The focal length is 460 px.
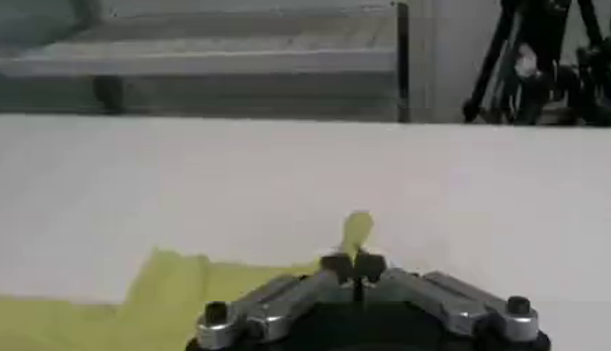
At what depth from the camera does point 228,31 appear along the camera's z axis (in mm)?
1078

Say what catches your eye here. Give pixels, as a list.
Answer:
- cloth (354, 233)

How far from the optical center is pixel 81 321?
0.784 ft

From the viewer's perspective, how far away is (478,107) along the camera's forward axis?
1126mm

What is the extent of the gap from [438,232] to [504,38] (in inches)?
33.77

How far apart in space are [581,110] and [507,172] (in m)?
0.684

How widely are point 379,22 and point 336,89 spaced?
0.879ft

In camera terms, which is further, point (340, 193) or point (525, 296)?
point (340, 193)

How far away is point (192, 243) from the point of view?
0.282 m

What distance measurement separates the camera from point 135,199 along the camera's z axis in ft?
1.108

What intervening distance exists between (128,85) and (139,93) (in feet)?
0.150

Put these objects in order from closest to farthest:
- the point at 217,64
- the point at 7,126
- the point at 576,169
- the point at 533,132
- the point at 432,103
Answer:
the point at 576,169 < the point at 533,132 < the point at 7,126 < the point at 217,64 < the point at 432,103

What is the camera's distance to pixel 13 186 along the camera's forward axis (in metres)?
0.376

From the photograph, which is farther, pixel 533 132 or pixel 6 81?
pixel 6 81

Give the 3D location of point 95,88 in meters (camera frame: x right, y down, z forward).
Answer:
(-0.616, -0.258, 1.394)

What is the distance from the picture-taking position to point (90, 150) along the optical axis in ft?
1.385

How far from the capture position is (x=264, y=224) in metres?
0.291

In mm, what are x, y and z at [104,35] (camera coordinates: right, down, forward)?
(-500, -352, 1180)
